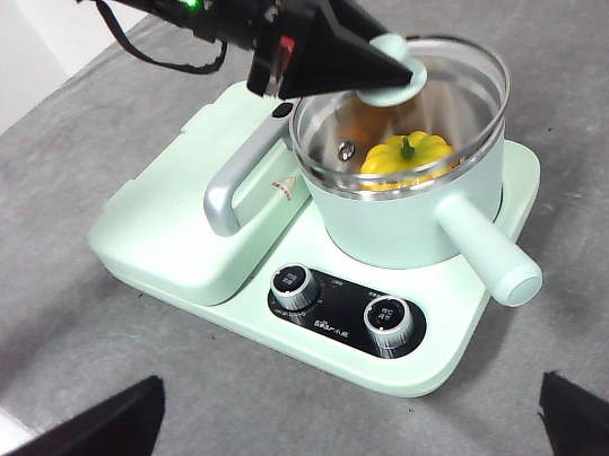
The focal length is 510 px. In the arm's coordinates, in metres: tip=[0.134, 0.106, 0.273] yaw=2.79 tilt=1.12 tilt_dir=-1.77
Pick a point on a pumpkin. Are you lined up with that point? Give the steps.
Pumpkin: pixel (407, 154)
Where the gripper would land, going straight down: below the picture
Gap right in the picture ≈ 0.002 m
Gap up in the picture ≈ 0.266 m
Picture right, in the arm's axes = (cos(yaw), sin(yaw)) = (cos(2.79), sin(2.79)) = (-0.939, 0.344)
Picture up, in the arm's axes = (-sin(yaw), cos(yaw)) = (-0.344, -0.939)
Move = gap right × picture right + gap up × picture up = 0.002 × (-0.939, 0.344) + 0.266 × (-0.344, -0.939) = (-0.093, -0.249) m
Target = tip + move = (0.134, 0.106) + (-0.093, -0.249) = (0.041, -0.143) m
Length of the move = √((-0.093)² + (-0.249)²) = 0.266 m
Lined up (within 0.02 m)? 0.266 ≥ 0.02, so no
